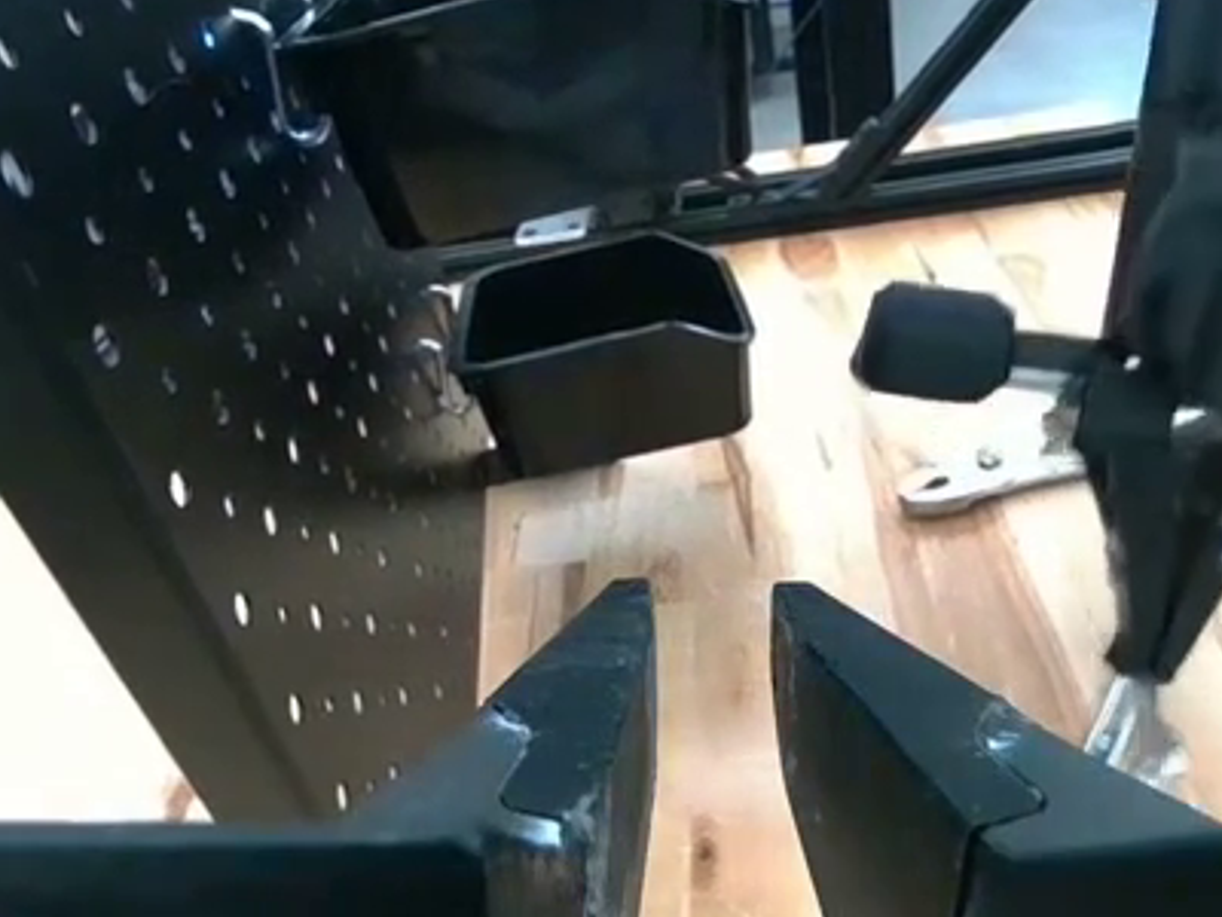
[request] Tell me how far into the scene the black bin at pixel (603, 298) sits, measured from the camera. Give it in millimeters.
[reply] 423 millimeters
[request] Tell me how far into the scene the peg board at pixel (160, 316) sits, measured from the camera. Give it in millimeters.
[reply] 164 millimeters
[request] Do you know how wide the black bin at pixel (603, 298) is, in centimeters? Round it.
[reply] 11 centimeters
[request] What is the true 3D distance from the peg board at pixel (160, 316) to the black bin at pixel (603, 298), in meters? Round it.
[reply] 0.27 meters
